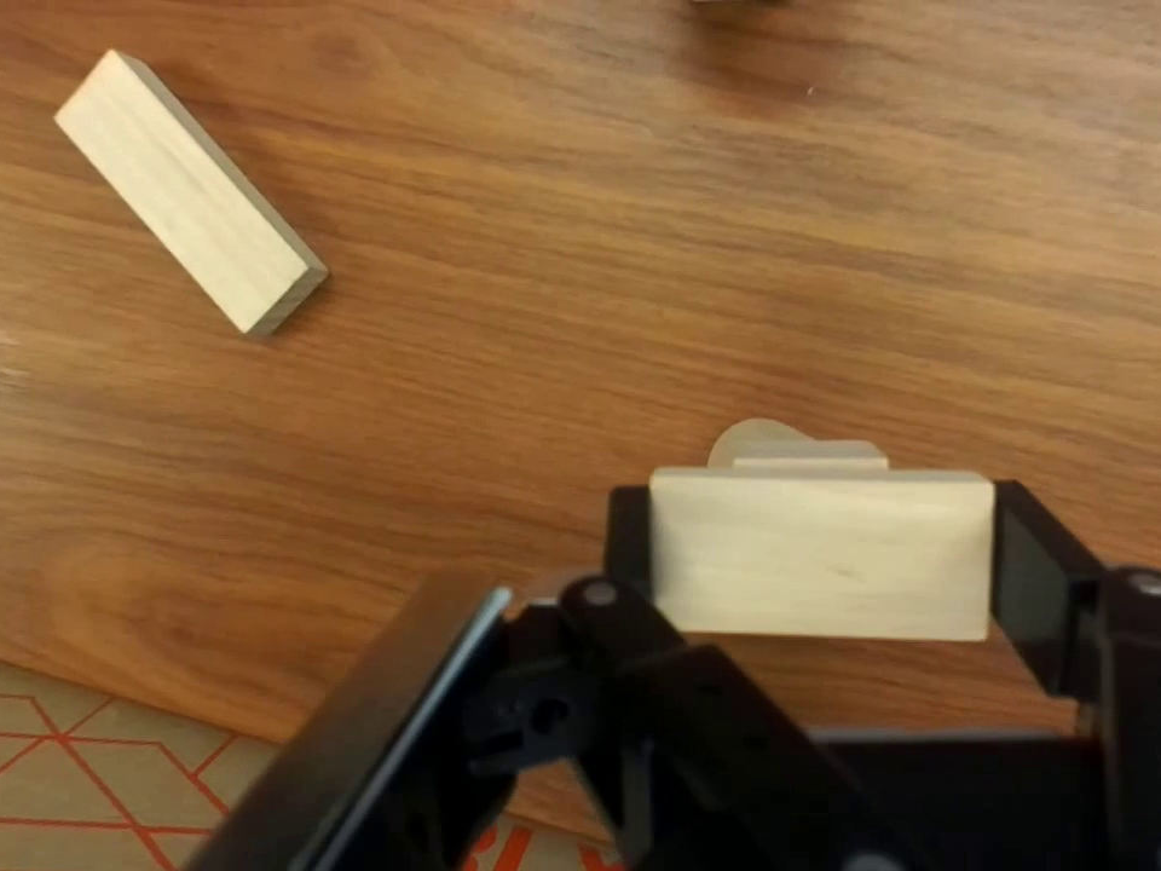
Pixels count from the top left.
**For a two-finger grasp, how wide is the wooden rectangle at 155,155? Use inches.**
1.3

